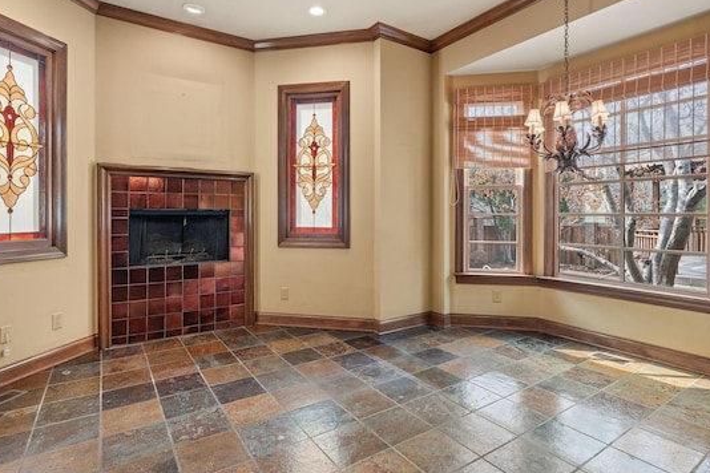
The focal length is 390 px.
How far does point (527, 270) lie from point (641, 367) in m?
1.31

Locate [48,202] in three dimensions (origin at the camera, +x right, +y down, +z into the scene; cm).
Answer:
(-246, -28, 321)

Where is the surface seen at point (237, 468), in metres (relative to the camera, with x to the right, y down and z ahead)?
(-0.57, 1.12, 1.94)

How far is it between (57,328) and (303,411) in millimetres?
2292

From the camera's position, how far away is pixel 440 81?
414 cm

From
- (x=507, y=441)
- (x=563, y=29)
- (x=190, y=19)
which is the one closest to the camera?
(x=507, y=441)

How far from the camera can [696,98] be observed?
2905 mm

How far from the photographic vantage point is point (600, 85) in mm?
3419

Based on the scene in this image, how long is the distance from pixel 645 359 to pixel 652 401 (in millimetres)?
863

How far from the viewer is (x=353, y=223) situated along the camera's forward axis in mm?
4101

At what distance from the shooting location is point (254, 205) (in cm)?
428

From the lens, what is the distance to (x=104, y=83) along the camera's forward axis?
3556 mm

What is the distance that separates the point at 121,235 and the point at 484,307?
365 cm

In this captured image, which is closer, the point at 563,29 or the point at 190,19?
the point at 563,29

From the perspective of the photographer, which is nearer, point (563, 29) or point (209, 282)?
point (563, 29)

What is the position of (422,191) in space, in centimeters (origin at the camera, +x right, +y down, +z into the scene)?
(73, -49, 422)

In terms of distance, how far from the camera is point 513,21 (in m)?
3.38

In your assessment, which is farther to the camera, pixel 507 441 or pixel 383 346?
pixel 383 346

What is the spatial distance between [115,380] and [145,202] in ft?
5.28

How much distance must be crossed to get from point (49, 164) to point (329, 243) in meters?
2.47

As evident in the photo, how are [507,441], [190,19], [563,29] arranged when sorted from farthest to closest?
[190,19] > [563,29] > [507,441]

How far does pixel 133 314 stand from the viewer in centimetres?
374

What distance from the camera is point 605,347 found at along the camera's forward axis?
3.51 m
